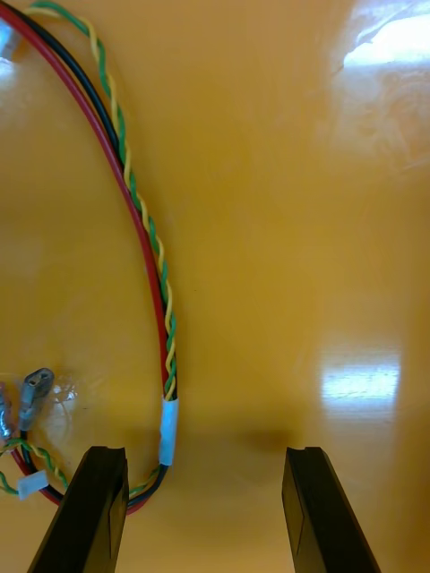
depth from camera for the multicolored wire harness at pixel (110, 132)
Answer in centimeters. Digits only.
7.3

